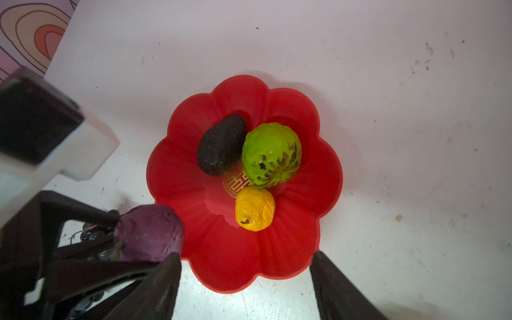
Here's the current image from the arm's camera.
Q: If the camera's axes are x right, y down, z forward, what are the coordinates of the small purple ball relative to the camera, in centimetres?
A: (-7.8, 5.6, 14.8)
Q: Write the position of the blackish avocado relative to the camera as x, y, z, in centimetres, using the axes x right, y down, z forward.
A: (-3.2, -1.7, 23.4)
